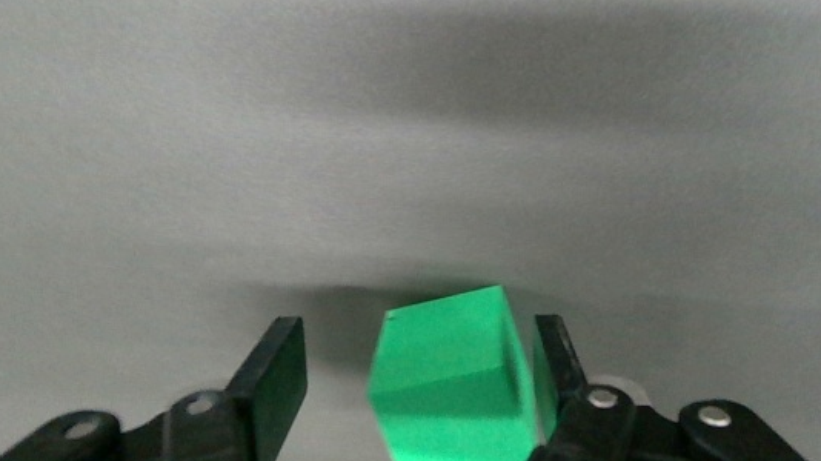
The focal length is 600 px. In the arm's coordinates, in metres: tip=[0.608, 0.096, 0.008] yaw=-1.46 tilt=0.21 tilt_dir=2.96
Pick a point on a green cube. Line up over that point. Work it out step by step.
Green cube: at (452, 388)
Spot straight below the gripper: (419, 370)
Offset right in the image ≈ 0.011 m
Offset up in the image ≈ 0.011 m, after correcting for the viewing angle (in raw pixels, the point is below the landing spot)
Image right, in the arm's axes = (cos(yaw), sin(yaw)) = (cos(-1.46), sin(-1.46)) = (0.111, -0.994)
Image up, in the arm's axes = (-sin(yaw), cos(yaw)) = (0.994, 0.111)
Move = offset right × image right + offset up × image up = 0.011 × (0.111, -0.994) + 0.011 × (0.994, 0.111) = (0.012, -0.010) m
Goal = tip + move = (0.608, 0.096) + (0.012, -0.010) = (0.620, 0.086) m
Length of the move = √(0.012² + (-0.010)²) = 0.016 m
Lined up already (within 0.02 m)? 0.016 < 0.02, so yes
